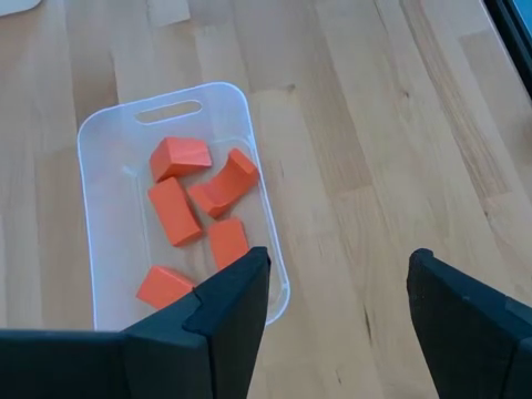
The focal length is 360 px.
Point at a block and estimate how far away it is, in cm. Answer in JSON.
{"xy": [166, 194], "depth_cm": 33.9}
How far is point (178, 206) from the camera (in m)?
0.336
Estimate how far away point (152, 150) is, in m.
0.356
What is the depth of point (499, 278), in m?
0.328
